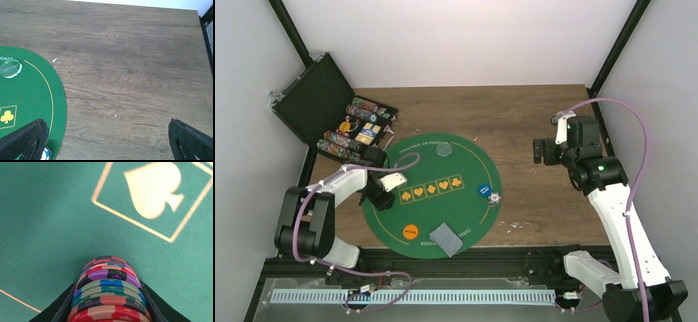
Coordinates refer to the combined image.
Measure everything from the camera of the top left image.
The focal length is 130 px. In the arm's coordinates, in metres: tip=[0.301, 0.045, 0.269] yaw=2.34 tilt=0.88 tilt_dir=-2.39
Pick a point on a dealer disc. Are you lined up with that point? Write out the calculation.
Dealer disc: pixel (10, 68)
Spot straight below the gripper: (105, 137)
Gap right in the picture: about -0.294 m
Gap up in the picture: about 0.192 m
Picture right, in the arm's axes = (cos(yaw), sin(yaw)) = (cos(2.34), sin(2.34)) = (-0.696, 0.718)
Picture up, in the arm's axes = (-sin(yaw), cos(yaw)) = (-0.718, -0.696)
Move = gap right * picture right + gap up * picture up = -0.294 * (-0.696, 0.718) + 0.192 * (-0.718, -0.696) = (0.067, -0.345) m
Target = tip + move = (0.301, 0.045) + (0.067, -0.345) = (0.368, -0.300) m
Distance to move = sqrt(0.067^2 + (-0.345)^2) = 0.351 m
Lined up (within 0.02 m)? 0.351 >= 0.02, so no
